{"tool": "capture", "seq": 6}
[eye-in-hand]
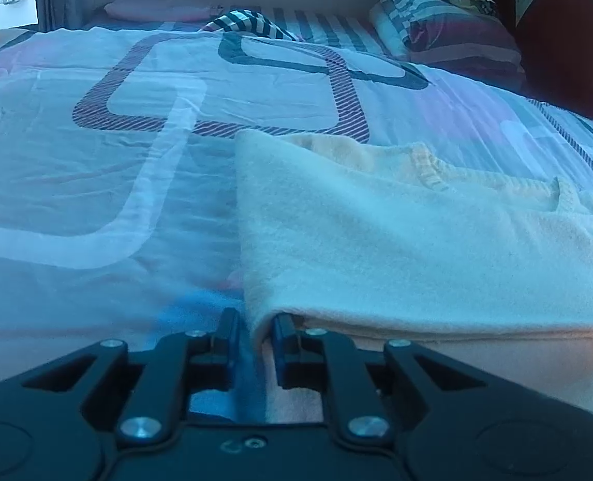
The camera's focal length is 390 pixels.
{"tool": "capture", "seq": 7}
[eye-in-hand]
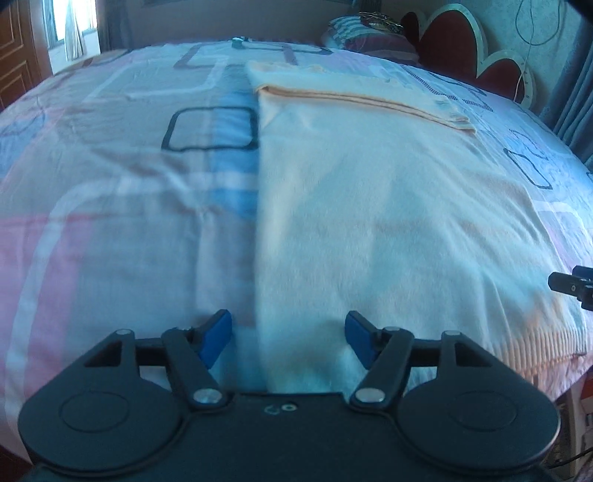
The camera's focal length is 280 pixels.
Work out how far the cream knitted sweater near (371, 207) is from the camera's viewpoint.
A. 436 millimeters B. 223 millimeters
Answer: B.
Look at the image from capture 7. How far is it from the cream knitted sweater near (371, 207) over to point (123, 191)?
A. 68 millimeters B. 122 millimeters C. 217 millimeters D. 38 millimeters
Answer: C.
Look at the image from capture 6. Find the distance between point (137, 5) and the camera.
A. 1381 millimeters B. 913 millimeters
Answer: A.
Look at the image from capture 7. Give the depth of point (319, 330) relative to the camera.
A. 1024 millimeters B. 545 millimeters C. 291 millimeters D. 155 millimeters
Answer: D.
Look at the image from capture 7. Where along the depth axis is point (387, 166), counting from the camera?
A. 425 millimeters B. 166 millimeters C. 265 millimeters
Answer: C.
